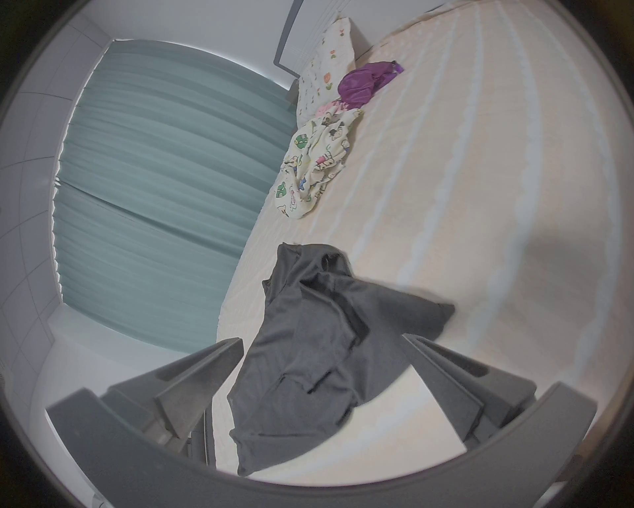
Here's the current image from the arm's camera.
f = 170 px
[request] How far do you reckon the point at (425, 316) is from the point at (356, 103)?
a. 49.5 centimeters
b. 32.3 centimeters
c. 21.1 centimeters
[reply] a
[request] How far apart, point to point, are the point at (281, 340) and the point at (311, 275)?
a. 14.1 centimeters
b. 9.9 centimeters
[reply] a
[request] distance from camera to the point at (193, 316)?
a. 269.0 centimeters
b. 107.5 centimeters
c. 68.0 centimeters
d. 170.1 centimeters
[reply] d
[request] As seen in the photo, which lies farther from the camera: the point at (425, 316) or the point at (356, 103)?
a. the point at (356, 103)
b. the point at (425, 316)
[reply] a
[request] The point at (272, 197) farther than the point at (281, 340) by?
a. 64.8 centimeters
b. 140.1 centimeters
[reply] a
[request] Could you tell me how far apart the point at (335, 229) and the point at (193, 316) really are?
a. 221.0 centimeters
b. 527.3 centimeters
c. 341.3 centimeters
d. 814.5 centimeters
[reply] a
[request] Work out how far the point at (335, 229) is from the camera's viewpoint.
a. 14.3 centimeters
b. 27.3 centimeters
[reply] b
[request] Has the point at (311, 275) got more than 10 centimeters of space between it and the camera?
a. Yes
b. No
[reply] a
